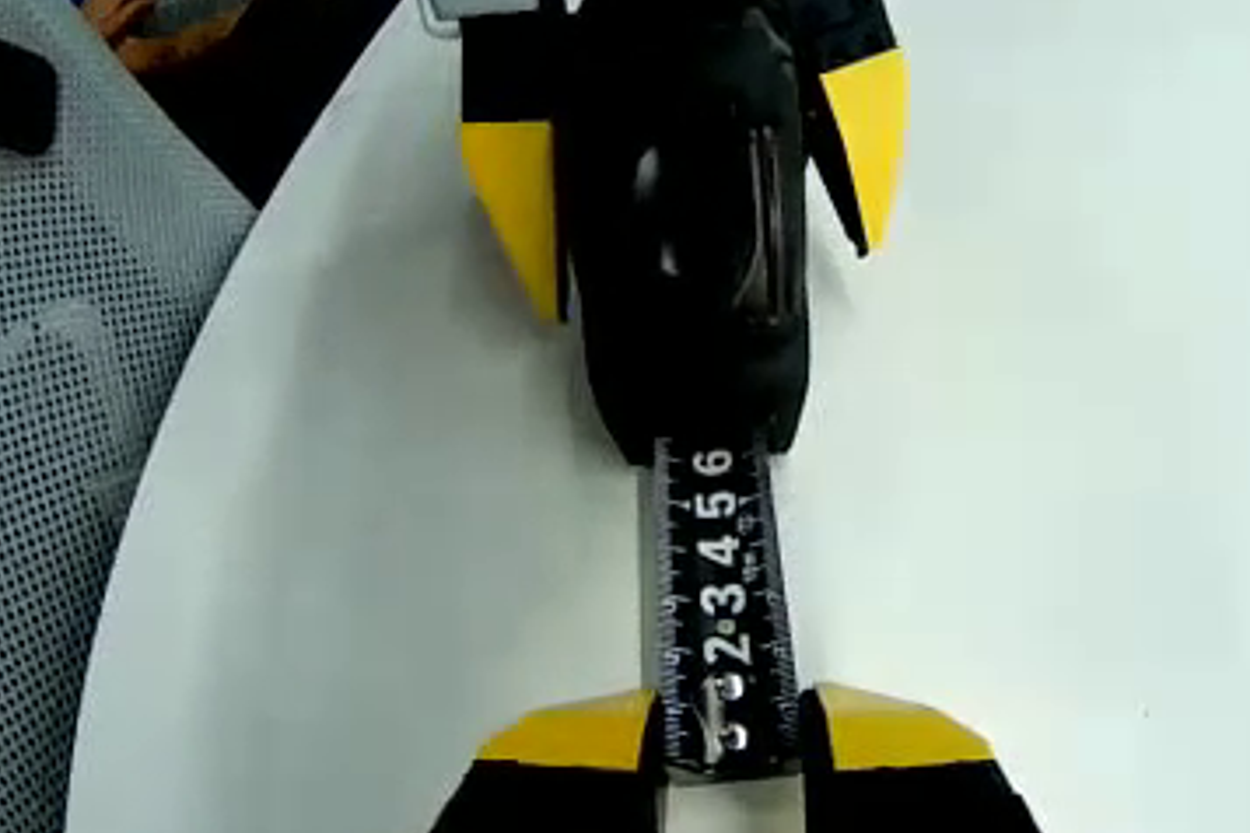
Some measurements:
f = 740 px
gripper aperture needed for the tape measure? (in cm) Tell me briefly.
Close to 2.3 cm.
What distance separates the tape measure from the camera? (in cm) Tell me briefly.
About 12.9 cm from the camera.
